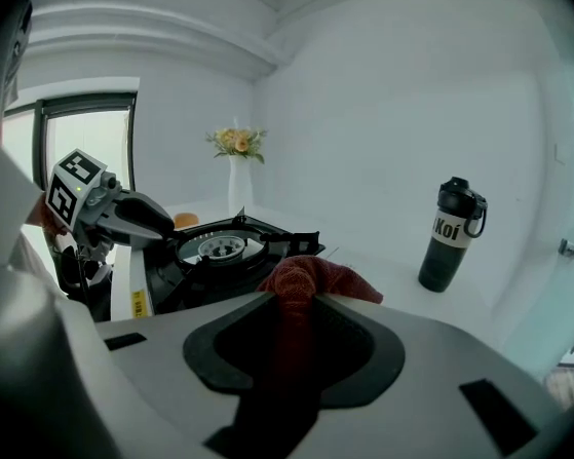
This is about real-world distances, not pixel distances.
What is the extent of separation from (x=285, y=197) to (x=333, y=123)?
0.675m

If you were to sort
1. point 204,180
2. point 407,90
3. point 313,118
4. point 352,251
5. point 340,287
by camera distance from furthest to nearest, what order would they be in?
point 204,180 → point 313,118 → point 407,90 → point 352,251 → point 340,287

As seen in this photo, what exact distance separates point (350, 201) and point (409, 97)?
2.285 feet

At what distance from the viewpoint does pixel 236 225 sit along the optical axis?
0.918ft

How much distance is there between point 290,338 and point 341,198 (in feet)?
3.145

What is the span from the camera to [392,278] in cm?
28.1

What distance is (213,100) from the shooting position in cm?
102.9

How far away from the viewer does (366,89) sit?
2.066 feet

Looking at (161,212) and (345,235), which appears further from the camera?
(345,235)

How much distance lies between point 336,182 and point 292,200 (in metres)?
0.412

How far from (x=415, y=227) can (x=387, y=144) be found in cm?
47.8

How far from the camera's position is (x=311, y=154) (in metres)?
1.007

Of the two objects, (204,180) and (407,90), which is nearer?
(407,90)

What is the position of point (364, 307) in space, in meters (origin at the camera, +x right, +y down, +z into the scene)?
(0.045, 0.047, 0.081)

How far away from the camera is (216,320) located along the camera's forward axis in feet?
0.219

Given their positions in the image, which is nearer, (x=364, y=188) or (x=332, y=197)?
(x=364, y=188)

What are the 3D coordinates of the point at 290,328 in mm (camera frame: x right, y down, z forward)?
(2, 68, 97)

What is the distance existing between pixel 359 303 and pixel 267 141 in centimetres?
146.7

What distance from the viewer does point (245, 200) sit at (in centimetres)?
55.8

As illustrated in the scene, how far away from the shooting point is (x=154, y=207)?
0.714ft

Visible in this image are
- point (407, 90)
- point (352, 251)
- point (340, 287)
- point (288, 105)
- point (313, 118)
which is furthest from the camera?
point (288, 105)

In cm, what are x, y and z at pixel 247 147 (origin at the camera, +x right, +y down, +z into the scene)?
(-12.4, -25.3, 43.4)

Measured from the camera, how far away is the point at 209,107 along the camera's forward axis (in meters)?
1.039
